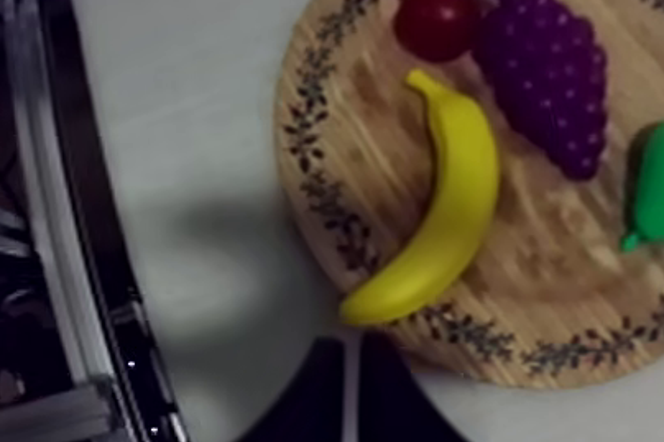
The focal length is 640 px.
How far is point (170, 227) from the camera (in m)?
0.34
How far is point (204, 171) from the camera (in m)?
0.34
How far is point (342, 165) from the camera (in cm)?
34.2
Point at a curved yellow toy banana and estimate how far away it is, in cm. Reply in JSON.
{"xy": [451, 197], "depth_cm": 31.4}
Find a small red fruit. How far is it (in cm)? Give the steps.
Location: (436, 17)
Edges: (399, 8), (476, 31)
Apparent span = sqrt((476 - 399)**2 + (31 - 8)**2) = 80 px
Real span ~ 4.5 cm
Depth = focal length * real span / apparent span = 640 * 4.5 / 80 = 36.0 cm
